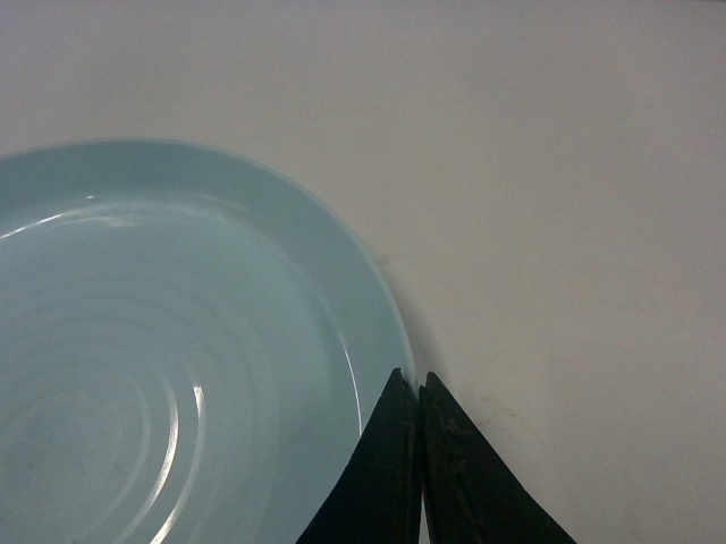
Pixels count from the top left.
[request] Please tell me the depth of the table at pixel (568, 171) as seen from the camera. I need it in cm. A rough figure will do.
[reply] 18 cm
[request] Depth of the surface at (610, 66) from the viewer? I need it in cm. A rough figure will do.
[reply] 22 cm
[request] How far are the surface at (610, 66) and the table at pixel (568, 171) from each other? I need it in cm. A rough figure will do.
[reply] 8 cm
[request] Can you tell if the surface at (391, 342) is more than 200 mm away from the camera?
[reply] no
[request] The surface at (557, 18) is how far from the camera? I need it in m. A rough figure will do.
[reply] 0.24 m
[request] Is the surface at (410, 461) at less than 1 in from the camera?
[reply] no
